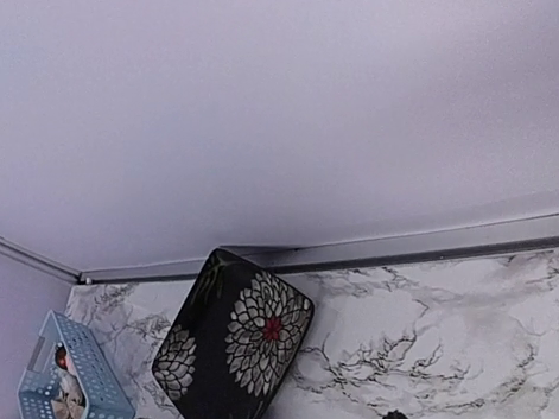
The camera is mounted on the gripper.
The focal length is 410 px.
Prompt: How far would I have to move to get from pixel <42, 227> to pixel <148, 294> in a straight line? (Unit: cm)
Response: About 22.0 centimeters, straight-line.

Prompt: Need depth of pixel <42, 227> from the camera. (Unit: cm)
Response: Estimated at 60.8 centimeters.

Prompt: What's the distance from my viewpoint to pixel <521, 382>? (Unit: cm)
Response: Its depth is about 25.0 centimeters.

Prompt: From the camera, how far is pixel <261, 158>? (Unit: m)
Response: About 0.317 meters from the camera.

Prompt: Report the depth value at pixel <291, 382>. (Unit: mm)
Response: 381 millimeters or so.

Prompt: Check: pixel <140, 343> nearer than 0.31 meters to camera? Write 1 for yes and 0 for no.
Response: 0

